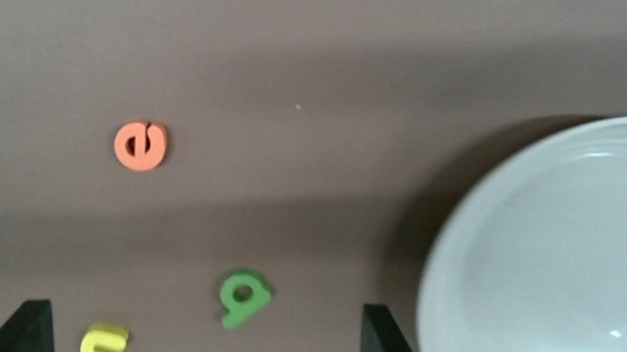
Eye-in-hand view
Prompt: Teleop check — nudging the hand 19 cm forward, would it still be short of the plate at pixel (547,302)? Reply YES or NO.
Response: NO.

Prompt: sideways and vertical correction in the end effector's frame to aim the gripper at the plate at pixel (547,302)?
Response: Right 7.0 in; down 2.0 in.

